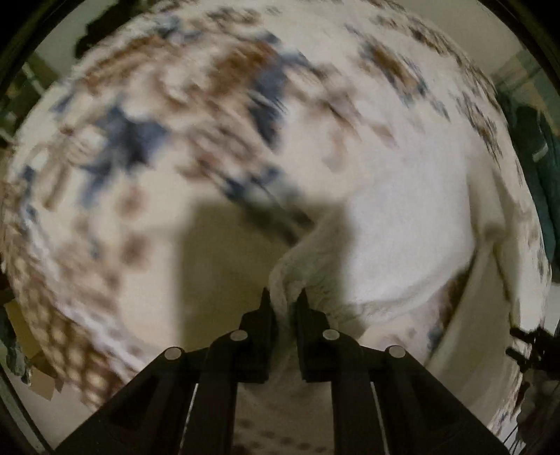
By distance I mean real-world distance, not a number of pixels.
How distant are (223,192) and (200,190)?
0.016m

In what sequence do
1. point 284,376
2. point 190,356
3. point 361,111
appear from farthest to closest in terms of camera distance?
point 361,111, point 284,376, point 190,356

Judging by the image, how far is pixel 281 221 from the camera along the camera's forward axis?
146mm

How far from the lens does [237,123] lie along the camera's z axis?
0.154m

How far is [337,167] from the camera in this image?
16.4 cm

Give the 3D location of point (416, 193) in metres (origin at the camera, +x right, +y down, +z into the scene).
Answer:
(0.122, -0.038, 0.167)

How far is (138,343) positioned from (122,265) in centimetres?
5.6

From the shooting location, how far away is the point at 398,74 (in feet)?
0.738

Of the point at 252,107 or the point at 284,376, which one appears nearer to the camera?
the point at 284,376

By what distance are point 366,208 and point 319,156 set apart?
0.180 feet

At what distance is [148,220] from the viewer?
0.128 m

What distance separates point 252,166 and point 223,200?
1.29 inches

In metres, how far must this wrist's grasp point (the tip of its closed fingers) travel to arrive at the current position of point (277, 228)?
0.042

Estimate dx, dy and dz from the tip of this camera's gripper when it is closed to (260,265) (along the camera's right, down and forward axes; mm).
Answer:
(-14, -15, 8)

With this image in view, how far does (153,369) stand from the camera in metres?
0.052

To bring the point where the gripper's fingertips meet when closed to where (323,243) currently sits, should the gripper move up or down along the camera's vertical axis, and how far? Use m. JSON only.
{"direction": "up", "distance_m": 0.029}

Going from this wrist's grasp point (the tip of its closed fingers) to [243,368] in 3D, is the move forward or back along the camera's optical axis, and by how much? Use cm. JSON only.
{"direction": "back", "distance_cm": 7.1}

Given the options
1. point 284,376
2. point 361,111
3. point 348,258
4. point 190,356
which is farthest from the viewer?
point 361,111

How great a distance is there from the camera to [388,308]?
0.141 m

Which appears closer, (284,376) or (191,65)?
(284,376)

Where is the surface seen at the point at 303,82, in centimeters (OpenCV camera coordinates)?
(2.1, -15.4, 17.7)

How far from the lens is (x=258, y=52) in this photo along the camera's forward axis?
0.577ft

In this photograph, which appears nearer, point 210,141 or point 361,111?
point 210,141

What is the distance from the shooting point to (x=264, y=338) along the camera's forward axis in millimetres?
72

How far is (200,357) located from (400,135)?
0.833 feet

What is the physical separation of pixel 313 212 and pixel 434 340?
17.2cm

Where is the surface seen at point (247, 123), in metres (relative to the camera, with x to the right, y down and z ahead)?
(-0.027, -0.089, 0.155)
